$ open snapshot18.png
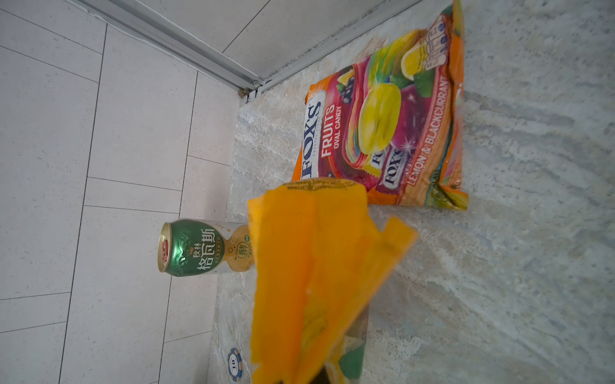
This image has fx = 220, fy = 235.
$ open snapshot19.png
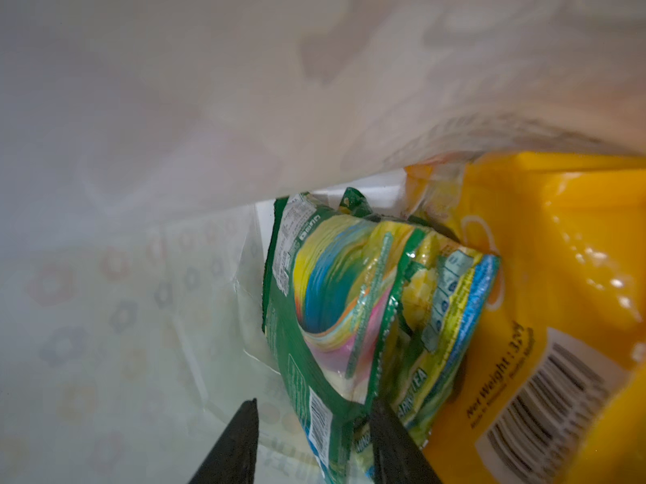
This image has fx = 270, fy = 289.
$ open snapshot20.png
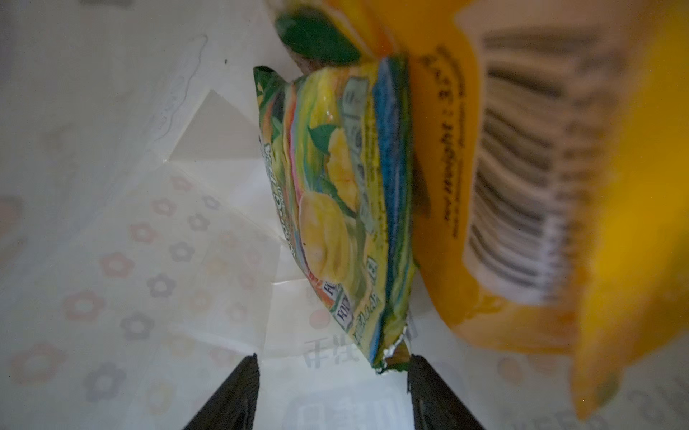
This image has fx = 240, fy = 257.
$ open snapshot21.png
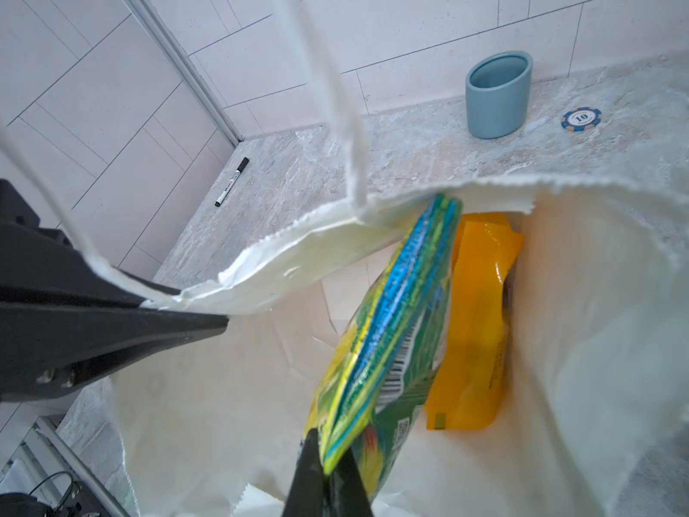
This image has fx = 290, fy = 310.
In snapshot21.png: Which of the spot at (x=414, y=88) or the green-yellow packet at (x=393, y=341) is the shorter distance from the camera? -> green-yellow packet at (x=393, y=341)
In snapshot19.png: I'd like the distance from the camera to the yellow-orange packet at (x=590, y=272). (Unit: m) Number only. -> 0.074
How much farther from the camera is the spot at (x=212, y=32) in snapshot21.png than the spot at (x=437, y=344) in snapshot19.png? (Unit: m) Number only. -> 0.519
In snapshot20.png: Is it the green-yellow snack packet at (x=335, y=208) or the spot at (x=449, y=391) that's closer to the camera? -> spot at (x=449, y=391)
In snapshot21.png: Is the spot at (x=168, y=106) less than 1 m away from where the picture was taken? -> Yep.
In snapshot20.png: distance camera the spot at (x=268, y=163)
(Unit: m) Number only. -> 0.137
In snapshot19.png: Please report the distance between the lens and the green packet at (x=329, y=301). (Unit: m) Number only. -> 0.118
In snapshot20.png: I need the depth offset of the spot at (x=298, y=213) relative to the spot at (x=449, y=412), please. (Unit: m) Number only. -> 0.056
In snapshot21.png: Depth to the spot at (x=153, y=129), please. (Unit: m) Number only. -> 0.661
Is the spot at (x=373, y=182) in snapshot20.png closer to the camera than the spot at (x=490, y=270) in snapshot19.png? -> Yep.
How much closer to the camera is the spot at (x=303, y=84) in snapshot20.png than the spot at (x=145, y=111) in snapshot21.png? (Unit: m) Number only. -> 0.550
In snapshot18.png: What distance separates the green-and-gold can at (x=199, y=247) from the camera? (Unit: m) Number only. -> 0.246
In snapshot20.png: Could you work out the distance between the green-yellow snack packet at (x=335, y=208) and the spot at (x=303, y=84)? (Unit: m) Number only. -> 0.048
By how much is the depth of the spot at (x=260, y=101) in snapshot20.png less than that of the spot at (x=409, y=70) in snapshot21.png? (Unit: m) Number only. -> 0.424
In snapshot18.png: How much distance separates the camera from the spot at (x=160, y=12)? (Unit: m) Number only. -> 0.311
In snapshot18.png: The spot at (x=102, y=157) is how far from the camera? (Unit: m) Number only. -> 0.307
